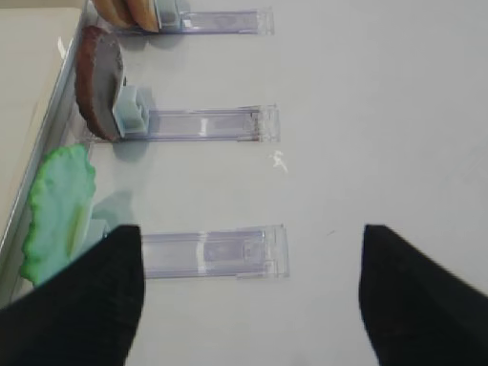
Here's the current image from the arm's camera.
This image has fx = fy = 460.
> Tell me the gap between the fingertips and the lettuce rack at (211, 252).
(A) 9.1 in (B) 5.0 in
(A) 9.1 in
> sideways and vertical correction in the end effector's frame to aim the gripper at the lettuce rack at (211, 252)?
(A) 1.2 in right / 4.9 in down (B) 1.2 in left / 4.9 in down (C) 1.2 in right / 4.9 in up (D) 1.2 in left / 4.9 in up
(B) 1.2 in left / 4.9 in down
